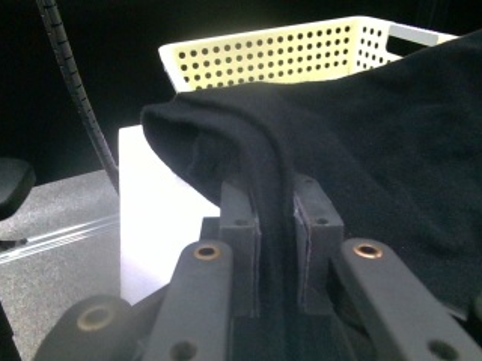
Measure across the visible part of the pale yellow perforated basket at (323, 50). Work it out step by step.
Physical size ≈ 29.9 cm
Opposite edges: (169, 73), (441, 33)
Size in the image = √((441 - 169)² + (73 - 33)²) = 275 px
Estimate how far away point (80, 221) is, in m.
1.333
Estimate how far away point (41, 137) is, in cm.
118.7
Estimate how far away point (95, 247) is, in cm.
121.1
